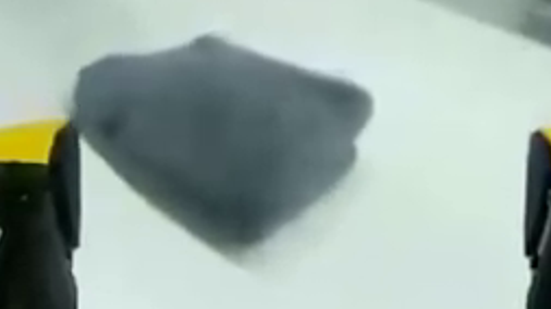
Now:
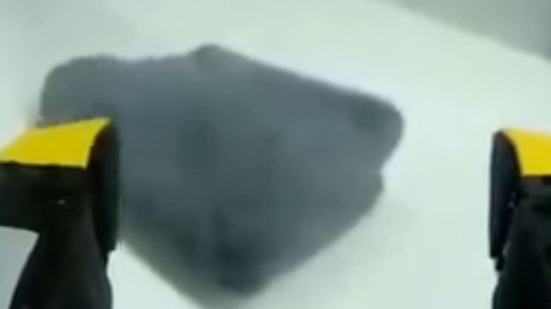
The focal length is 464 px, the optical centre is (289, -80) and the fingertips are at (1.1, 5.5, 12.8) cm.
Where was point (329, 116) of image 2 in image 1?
[313, 100]
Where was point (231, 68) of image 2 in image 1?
[228, 58]
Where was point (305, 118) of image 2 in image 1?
[293, 102]
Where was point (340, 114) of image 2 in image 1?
[322, 98]
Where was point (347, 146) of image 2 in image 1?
[327, 124]
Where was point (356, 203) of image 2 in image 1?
[334, 169]
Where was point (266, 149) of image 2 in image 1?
[264, 128]
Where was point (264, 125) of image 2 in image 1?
[259, 108]
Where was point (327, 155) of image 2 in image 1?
[311, 132]
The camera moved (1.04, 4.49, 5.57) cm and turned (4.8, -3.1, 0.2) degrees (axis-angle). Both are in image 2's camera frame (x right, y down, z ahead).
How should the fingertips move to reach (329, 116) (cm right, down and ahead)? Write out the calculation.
In image 1: (313, 100)
Lens distortion: large, but it has little effect on this depth
With the camera's turn undone = (313, 100) rotated by (-4.8, 3.1, -0.2) degrees = (340, 147)
Shift in y = 147 - 116 = 31 px
Pixels from centre = 147 - (-80) = 227 px
Depth = (focal length * move down - pixels from centre * move ahead) / shift = (464 * 4.49 - 227 * 5.57) / 31 = (2083.36 - 1264.39) / 31 = 818.97 / 31 = 26.4 cm
Right of the camera ≈ 2.5 cm
Down from the camera ≈ 12.0 cm
From the fingertips = (right, down, depth) - fingertips = (2.5, 12.0, 26.4) - (1.1, 5.5, 12.8) = (1.4, 6.5, 13.6) cm
Between the fingers? no
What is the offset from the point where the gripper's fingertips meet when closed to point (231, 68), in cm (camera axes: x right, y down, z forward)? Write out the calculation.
In image 1: (228, 58)
Lens distortion: small
With the camera's turn undone = (228, 58) rotated by (-4.8, 3.1, -0.2) degrees = (253, 101)
Shift in y = 101 - 68 = 33 px
Pixels from centre = 101 - (-80) = 181 px
Depth = (focal length * move down - pixels from centre * move ahead) / shift = (464 * 4.49 - 181 * 5.57) / 33 = (2083.36 - 1008.17) / 33 = 1075.19 / 33 = 32.6 cm
Right of the camera ≈ -4.2 cm
Down from the camera ≈ 10.9 cm
From the fingertips = (right, down, depth) - fingertips = (-4.2, 10.9, 32.6) - (1.1, 5.5, 12.8) = (-5.3, 5.4, 19.8) cm
Between the fingers? no
